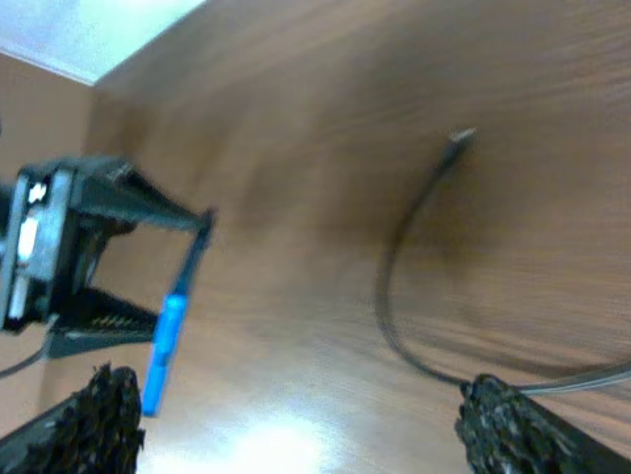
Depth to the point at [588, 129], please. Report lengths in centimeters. 23.1 cm.
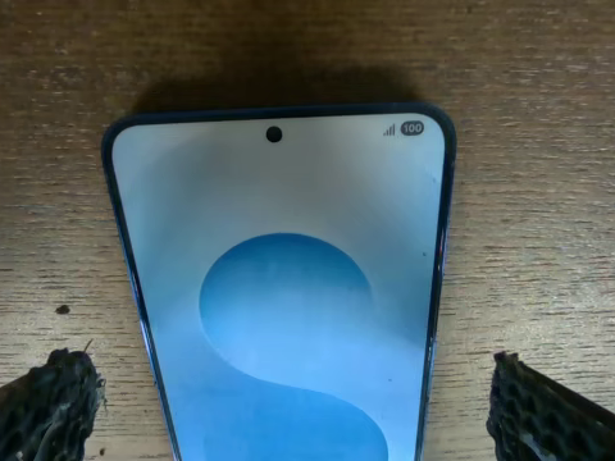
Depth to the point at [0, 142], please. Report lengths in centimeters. 9.8 cm.
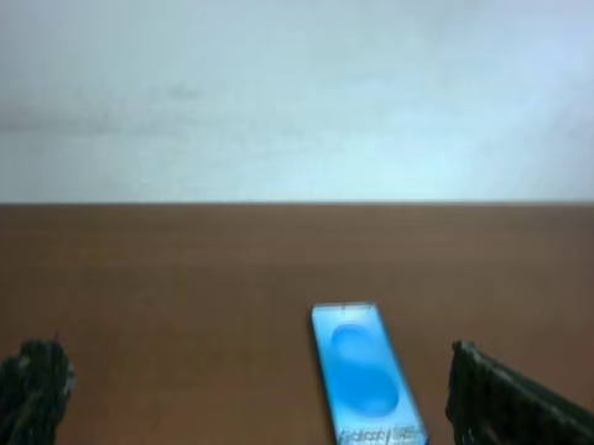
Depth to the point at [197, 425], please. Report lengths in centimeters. 33.3 cm.
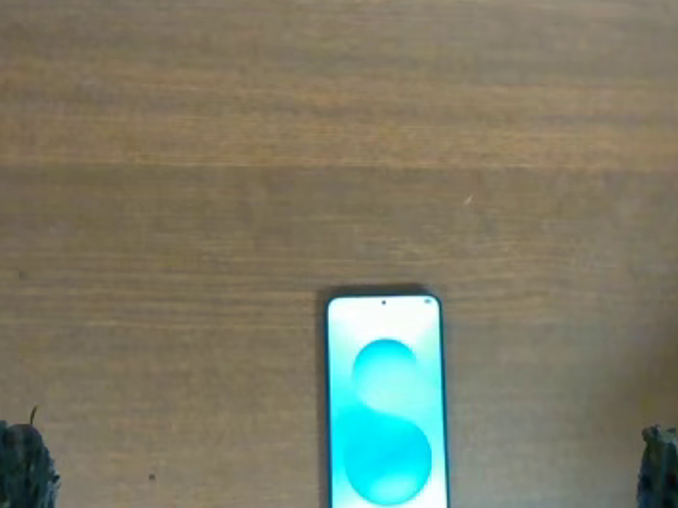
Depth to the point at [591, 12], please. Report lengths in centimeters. 45.3 cm.
